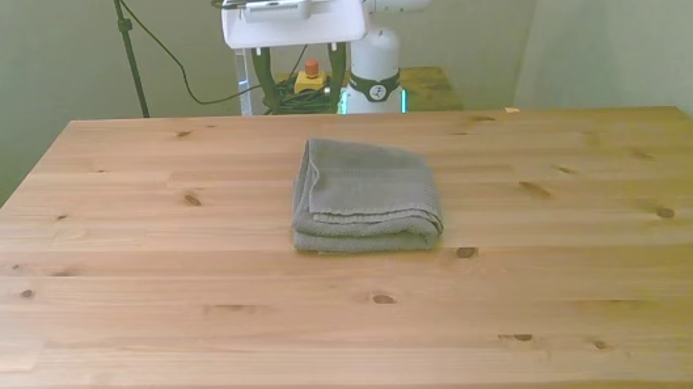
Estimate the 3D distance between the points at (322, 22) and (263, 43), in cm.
9.0
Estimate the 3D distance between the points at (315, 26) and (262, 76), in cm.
11.0
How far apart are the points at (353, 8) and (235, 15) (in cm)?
16.4
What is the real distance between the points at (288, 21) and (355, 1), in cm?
9.3
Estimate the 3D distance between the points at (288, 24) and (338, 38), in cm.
7.0
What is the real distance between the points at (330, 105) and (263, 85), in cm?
10.1
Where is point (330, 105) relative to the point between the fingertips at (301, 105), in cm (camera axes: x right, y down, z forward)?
4.0, 0.2, -2.6
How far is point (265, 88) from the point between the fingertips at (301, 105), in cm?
5.8
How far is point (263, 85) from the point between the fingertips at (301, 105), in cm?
6.2
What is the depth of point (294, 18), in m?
0.685
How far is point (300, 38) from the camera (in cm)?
69.3
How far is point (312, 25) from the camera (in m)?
0.681
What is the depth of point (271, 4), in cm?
68.9
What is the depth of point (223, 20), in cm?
71.2
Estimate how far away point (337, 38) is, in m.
0.679
